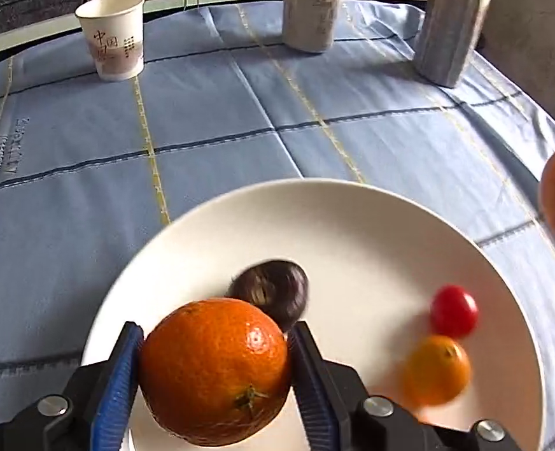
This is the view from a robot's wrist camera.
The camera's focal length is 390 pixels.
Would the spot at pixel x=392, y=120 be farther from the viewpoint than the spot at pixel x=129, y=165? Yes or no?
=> Yes
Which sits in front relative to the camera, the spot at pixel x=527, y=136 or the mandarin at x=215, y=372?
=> The mandarin at x=215, y=372
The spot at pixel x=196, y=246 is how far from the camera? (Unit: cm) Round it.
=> 22 centimeters
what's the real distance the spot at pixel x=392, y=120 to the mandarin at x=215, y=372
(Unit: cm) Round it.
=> 34 centimeters
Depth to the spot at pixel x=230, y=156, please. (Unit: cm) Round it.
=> 32 centimeters
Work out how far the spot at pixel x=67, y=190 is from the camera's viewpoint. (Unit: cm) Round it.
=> 28 centimeters
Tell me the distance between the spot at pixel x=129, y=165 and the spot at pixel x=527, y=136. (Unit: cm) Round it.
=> 45 centimeters
